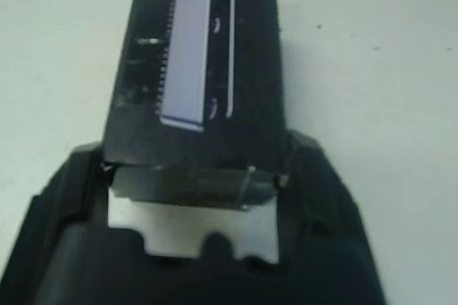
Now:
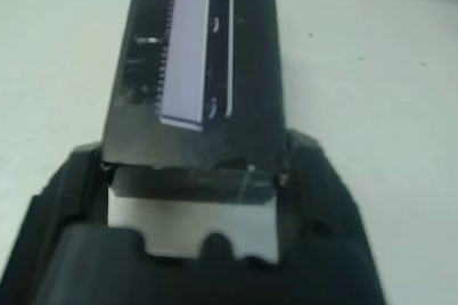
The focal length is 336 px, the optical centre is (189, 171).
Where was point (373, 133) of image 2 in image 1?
[384, 127]
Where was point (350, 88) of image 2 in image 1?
[361, 79]
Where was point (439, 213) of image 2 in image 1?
[453, 211]
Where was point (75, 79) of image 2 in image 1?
[87, 89]
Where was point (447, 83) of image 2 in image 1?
out of view
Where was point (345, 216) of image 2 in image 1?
on the gripper
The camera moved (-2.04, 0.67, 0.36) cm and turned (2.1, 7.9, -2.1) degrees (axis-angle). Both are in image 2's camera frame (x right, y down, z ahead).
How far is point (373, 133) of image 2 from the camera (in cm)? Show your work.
Same point in image 1: (384, 127)
Lens distortion: small
With the camera's turn undone = (384, 127) rotated by (-2.1, -7.9, 2.1) degrees = (327, 148)
Disparity in x = 327 - 373 = -46 px
Pixels from centre = 327 - 189 = 138 px
Depth = (focal length * move right - pixels from centre * move ahead) / disparity = (336 * (-2.04) - 138 * 0.36) / (-46) = (-685.44 - 49.68) / (-46) = -735.12 / (-46) = 16.0 cm
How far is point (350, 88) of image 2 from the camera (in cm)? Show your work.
Same point in image 1: (361, 79)
Lens distortion: small
With the camera's turn undone = (361, 79) rotated by (-2.1, -7.9, 2.1) degrees = (308, 102)
Disparity in x = 308 - 350 = -42 px
Pixels from centre = 308 - 189 = 119 px
Depth = (focal length * move right - pixels from centre * move ahead) / disparity = (336 * (-2.04) - 119 * 0.36) / (-42) = (-685.44 - 42.84) / (-42) = -728.28 / (-42) = 17.3 cm
